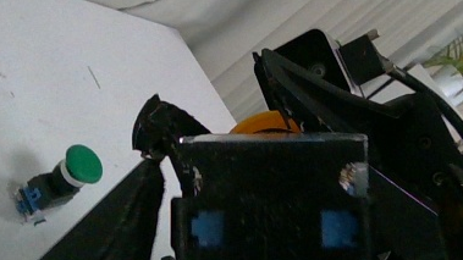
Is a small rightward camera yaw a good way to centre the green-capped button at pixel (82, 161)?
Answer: No
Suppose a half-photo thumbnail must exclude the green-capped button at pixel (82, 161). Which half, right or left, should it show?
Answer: Right
